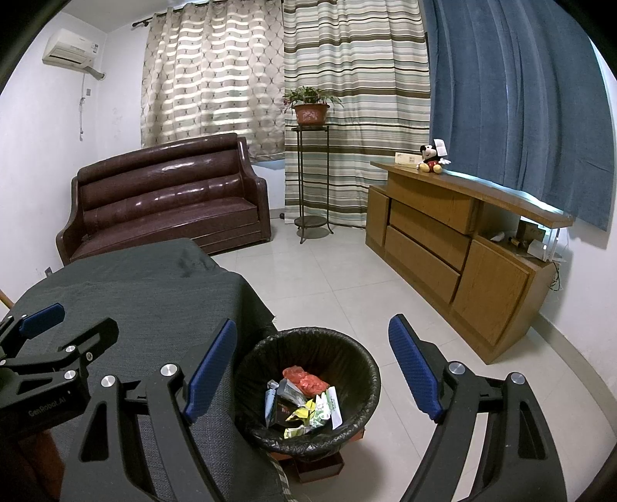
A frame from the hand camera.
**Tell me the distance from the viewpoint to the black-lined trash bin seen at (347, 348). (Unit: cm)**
41 centimetres.

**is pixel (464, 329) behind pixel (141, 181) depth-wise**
No.

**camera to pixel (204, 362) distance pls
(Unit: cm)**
8 centimetres.

